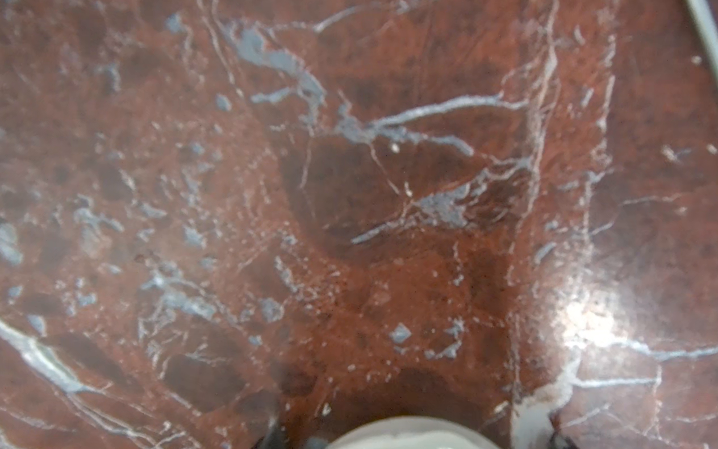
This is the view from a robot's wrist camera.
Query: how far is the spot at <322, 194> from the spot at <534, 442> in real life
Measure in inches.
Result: About 3.0 inches.
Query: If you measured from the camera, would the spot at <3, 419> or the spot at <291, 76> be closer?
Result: Going with the spot at <291, 76>.
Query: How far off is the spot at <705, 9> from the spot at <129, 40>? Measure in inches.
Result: Approximately 4.1 inches.
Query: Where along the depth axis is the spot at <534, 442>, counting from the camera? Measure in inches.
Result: Estimated at 3.5 inches.
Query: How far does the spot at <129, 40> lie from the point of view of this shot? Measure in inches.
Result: 3.2 inches or so.
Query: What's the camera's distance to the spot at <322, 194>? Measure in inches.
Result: About 3.2 inches from the camera.
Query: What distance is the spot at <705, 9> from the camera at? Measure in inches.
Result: That's 2.3 inches.
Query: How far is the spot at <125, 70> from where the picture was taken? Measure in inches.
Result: About 3.2 inches from the camera.
